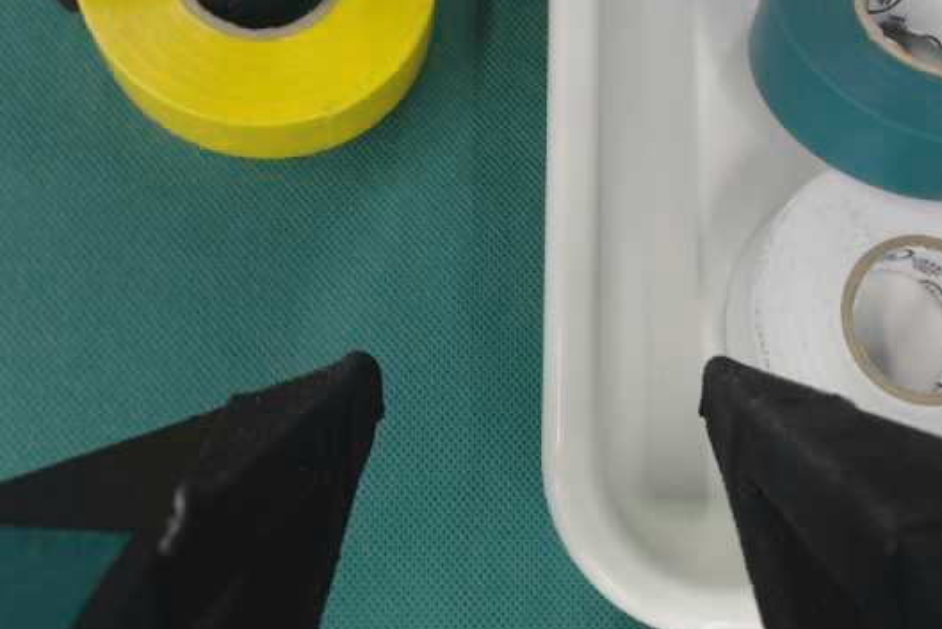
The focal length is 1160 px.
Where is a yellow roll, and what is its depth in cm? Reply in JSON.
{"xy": [298, 88], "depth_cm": 23.2}
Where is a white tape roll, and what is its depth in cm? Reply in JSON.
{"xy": [939, 314], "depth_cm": 26.6}
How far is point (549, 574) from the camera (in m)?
0.24
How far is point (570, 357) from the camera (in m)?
0.21
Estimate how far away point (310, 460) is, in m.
0.12
